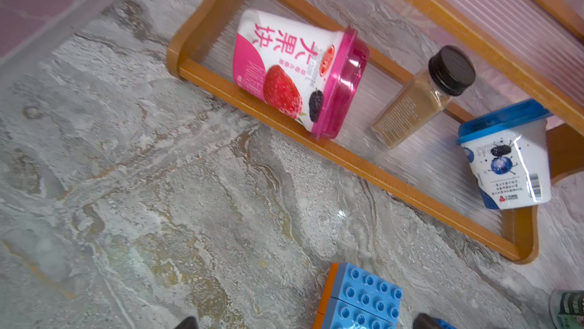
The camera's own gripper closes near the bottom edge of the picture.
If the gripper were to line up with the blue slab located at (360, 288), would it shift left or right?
right
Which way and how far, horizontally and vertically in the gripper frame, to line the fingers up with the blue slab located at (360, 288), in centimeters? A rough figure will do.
right 5; down 8
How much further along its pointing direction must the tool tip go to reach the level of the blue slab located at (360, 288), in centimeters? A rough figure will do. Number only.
9
